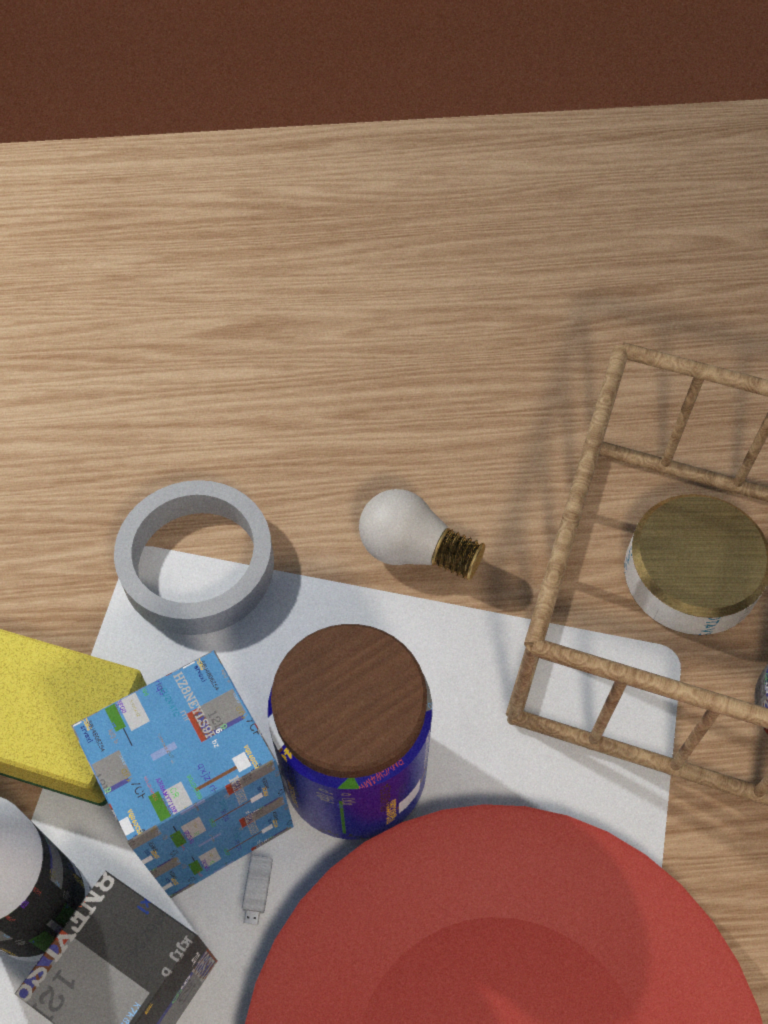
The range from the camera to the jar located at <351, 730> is 56.7 centimeters.
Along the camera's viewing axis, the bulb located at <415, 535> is 71.6 centimeters out.
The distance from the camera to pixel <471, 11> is 222.7 centimeters.
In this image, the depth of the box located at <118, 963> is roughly 55.7 centimeters.
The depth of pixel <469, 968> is 62.7 centimeters.
